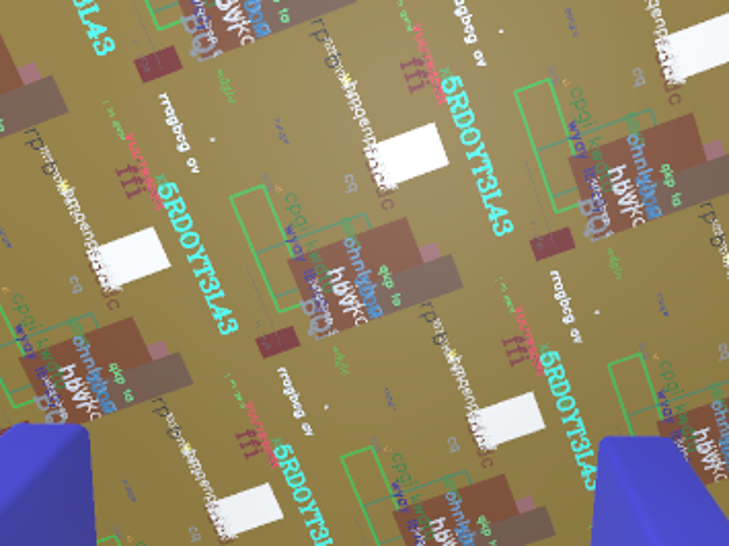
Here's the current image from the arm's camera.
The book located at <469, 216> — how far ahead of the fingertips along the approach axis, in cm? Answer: 2.1 cm along the approach axis.
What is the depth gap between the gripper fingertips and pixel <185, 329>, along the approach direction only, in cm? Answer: 2.1 cm or so.
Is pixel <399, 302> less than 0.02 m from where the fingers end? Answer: no
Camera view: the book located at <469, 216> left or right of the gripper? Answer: My answer: right.
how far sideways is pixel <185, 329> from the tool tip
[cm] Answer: Close to 2.9 cm to the left.
